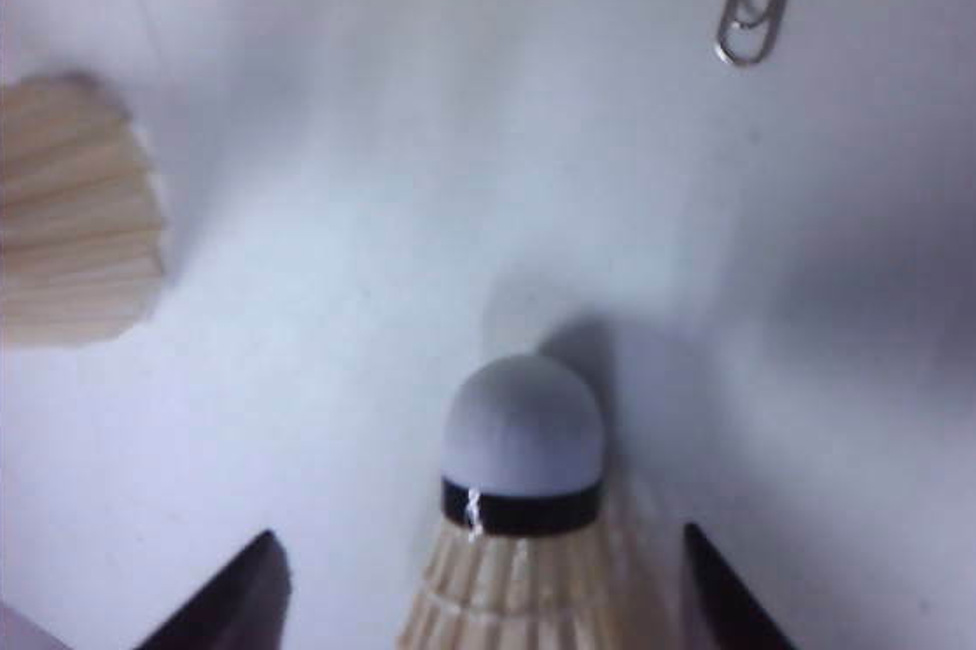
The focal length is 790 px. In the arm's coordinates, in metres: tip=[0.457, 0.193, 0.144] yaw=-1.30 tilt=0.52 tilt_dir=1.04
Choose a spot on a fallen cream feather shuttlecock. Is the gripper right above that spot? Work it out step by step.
Fallen cream feather shuttlecock: pixel (520, 512)
Going straight down, the gripper lands at: (593, 422)
Error right in the picture: about -0.008 m
Error up in the picture: about -0.011 m
Picture right, in the arm's axes = (cos(yaw), sin(yaw)) = (cos(-1.30), sin(-1.30)) = (0.267, -0.964)
Picture up, in the arm's axes = (-sin(yaw), cos(yaw)) = (0.964, 0.267)
Move = error right * picture right + error up * picture up = -0.008 * (0.267, -0.964) + (-0.011) * (0.964, 0.267) = (-0.013, 0.005) m
Goal = tip + move = (0.457, 0.193) + (-0.013, 0.005) = (0.444, 0.198) m
Length of the move = sqrt((-0.013)^2 + 0.005^2) = 0.014 m
Lined up (within 0.02 m)? 0.014 < 0.02, so yes
